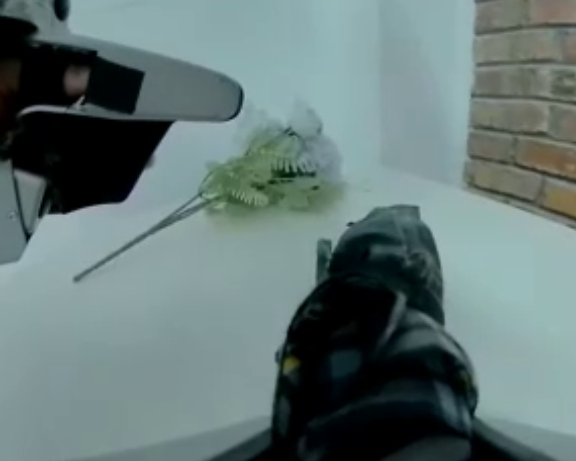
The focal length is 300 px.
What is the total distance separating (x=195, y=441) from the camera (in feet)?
0.38

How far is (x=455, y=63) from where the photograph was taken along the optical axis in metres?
0.47

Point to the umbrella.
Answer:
(372,338)

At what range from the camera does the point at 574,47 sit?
28.4 centimetres

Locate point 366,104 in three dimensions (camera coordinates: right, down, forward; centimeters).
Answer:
(12.4, -21.7, 49.2)

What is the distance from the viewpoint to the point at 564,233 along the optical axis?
20.5 centimetres

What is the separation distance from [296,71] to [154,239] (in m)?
0.38

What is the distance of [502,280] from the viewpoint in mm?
168

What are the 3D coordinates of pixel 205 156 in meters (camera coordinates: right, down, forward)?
(-0.148, -0.130, 0.555)

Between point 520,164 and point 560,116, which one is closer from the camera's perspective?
point 560,116

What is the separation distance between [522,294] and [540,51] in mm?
445

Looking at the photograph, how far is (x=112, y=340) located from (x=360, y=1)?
0.55m

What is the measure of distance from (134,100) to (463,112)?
0.57 metres

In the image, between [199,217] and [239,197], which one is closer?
[239,197]

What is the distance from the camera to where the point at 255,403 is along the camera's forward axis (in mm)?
128

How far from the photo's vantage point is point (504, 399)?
0.10 m

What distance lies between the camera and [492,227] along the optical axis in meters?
0.24
